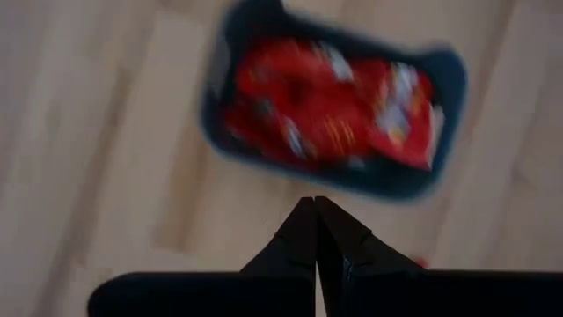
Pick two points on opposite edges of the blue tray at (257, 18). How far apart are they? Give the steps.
Real size ≈ 10.4 cm
Opposite edges: (310, 179), (351, 34)
Size in the image = √((351 - 310)² + (179 - 34)²) = 151 px
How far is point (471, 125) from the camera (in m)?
0.24
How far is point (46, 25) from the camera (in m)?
0.21
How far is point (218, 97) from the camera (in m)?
0.18
